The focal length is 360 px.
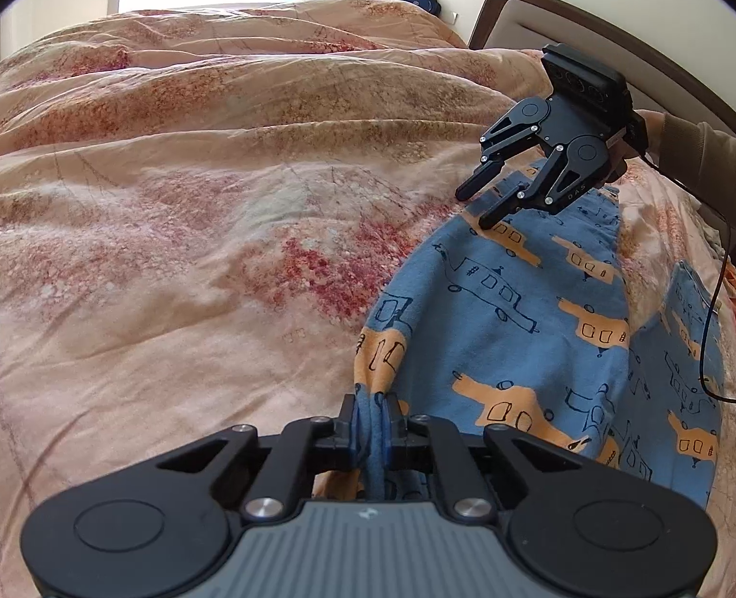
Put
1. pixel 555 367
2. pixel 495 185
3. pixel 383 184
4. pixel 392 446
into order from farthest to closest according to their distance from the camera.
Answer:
pixel 495 185, pixel 383 184, pixel 555 367, pixel 392 446

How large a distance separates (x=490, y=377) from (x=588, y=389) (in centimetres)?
7.4

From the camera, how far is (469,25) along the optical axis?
158.3cm

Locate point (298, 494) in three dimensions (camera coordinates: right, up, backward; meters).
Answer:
(-0.014, -0.039, -0.063)

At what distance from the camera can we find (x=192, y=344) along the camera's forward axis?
0.164 m

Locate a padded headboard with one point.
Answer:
(580, 29)

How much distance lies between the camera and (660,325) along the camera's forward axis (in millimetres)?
296

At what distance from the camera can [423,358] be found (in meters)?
0.196

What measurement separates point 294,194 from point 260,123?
13.3 cm

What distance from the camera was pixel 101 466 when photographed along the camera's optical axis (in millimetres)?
101

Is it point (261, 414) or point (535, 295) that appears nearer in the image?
point (261, 414)

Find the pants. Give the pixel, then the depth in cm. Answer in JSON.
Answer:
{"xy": [509, 321], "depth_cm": 23.8}

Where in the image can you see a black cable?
(703, 351)

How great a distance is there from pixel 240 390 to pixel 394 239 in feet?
0.548

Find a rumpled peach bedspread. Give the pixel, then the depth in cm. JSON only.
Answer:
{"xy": [172, 225], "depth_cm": 21.4}

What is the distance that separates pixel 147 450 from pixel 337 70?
432mm

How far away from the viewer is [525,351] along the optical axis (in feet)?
0.717

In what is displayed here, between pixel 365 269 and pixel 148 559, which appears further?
pixel 365 269

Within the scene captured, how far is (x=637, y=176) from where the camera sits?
0.619m

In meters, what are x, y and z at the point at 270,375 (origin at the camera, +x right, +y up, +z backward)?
(-0.048, -0.038, -0.170)

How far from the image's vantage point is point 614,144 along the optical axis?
10.34 inches
